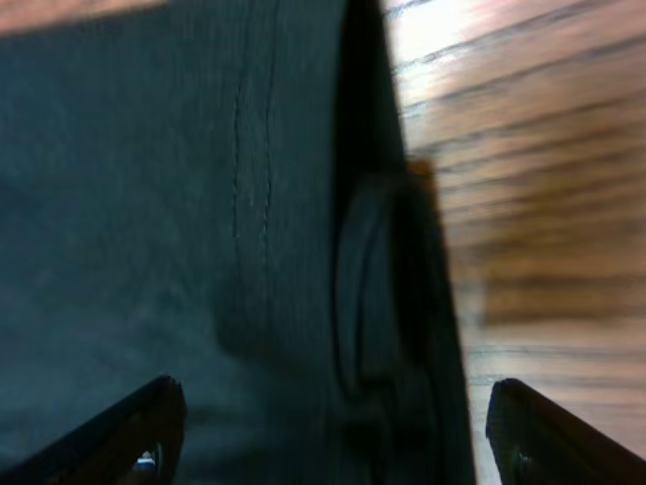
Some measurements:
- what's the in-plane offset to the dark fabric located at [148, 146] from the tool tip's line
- Move 5.2 centimetres left and 4.5 centimetres up.
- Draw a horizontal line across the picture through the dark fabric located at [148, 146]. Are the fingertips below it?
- Yes.
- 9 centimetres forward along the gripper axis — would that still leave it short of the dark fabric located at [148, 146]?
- No
